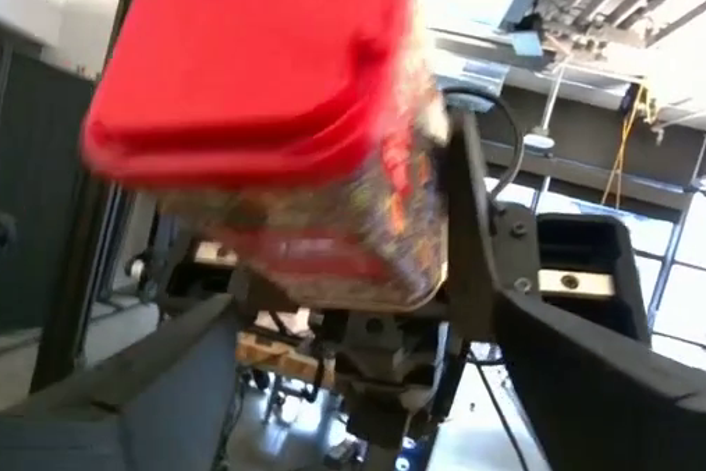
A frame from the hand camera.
Operator: What lateral correction lines the TCP up with the red lid located at column 261, row 82? Reply in plain English.
Robot: Compared with the fingertips, the red lid located at column 261, row 82 sits off to the side by 0.019 meters left.
Operator: up/down in my cam frame to face the red lid located at column 261, row 82
Reply in plain English.
Robot: In the gripper's camera frame, the direction toward the red lid located at column 261, row 82 is up.
